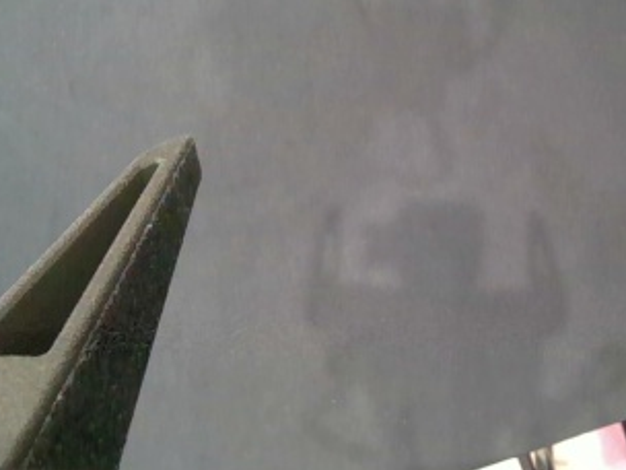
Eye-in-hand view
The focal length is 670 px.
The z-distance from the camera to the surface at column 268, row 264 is 363 mm.
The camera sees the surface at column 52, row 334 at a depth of 91 mm.
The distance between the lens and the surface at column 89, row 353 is 84 mm.
